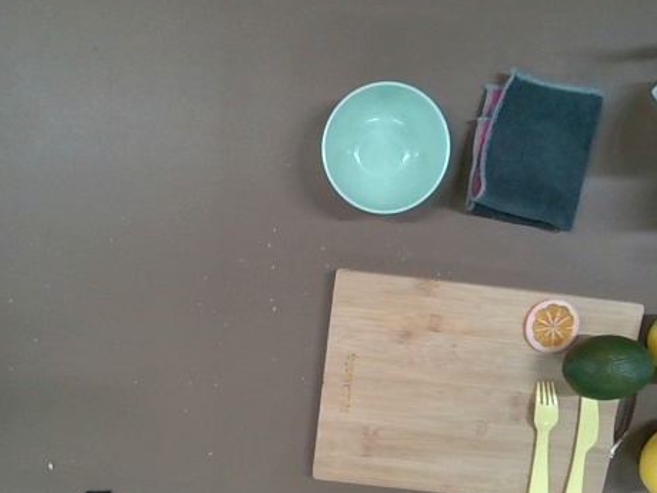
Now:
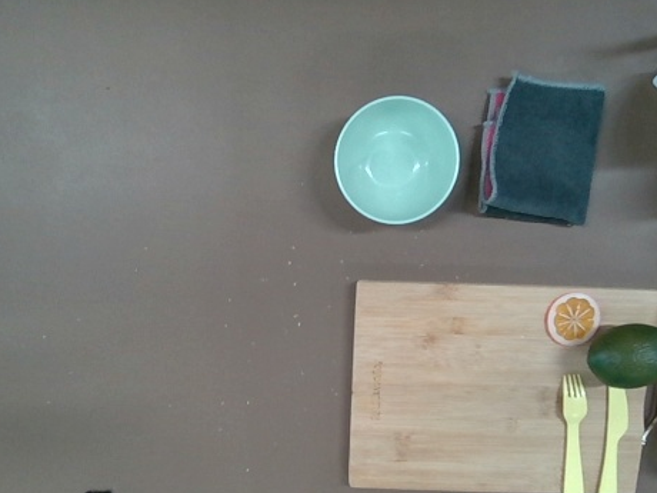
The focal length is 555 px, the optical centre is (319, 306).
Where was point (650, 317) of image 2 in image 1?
[629, 330]
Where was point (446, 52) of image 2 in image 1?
[446, 42]
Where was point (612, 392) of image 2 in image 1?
[584, 402]
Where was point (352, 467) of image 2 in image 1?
[317, 459]
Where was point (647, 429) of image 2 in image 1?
[616, 442]
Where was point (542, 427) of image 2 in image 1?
[511, 433]
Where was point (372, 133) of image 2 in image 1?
[363, 119]
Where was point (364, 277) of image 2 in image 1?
[344, 266]
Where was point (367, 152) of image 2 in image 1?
[357, 137]
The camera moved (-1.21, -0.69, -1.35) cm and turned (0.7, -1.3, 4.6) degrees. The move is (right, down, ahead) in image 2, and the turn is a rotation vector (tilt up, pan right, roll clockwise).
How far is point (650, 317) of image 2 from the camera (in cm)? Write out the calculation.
Same point in image 1: (629, 330)
Lens distortion: small
Without the rotation = (629, 330) rotated by (-0.7, 1.3, -4.6) degrees = (647, 311)
Shift in y = 311 − 317 = -6 px, too small to triangulate
Estimated depth ≈ 59.2 cm
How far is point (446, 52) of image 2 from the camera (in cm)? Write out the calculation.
Same point in image 1: (446, 42)
Lens distortion: small
Without the rotation = (446, 42) rotated by (-0.7, 1.3, -4.6) degrees = (437, 39)
Shift in y = 39 − 52 = -13 px
Pixels from centre = 39 − 306 = -267 px
Depth = (focal length × move down − pixels from centre × move ahead) / shift = (555 × (-0.69) − (-267) × (-1.35)) / (-13) = (-382.95 − 360.45) / (-13) = -743.4 / (-13) = 57.2 cm
